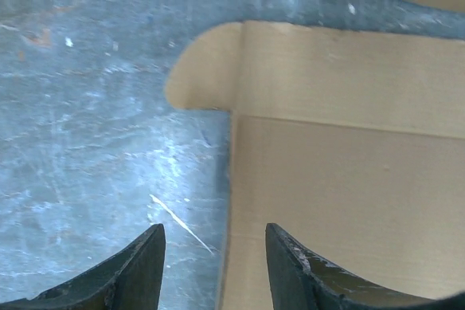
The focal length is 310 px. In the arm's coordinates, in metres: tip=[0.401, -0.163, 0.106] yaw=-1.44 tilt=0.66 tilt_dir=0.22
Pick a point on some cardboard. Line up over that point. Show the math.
Cardboard: at (348, 145)
Where the gripper would land: (220, 190)
Error right in the picture ≈ 0.091 m
Error up in the picture ≈ 0.034 m
Picture right, in the arm's axes = (cos(yaw), sin(yaw)) = (cos(-1.44), sin(-1.44)) = (0.130, -0.991)
Picture up, in the arm's axes = (-sin(yaw), cos(yaw)) = (0.991, 0.130)
Move = error right × picture right + error up × picture up = 0.091 × (0.130, -0.991) + 0.034 × (0.991, 0.130) = (0.046, -0.086) m
Goal = tip + move = (0.401, -0.163) + (0.046, -0.086) = (0.447, -0.249) m
Distance to move = √(0.046² + (-0.086)²) = 0.098 m
Lined up to begin with (within 0.02 m)? 0.098 ≥ 0.02, so no
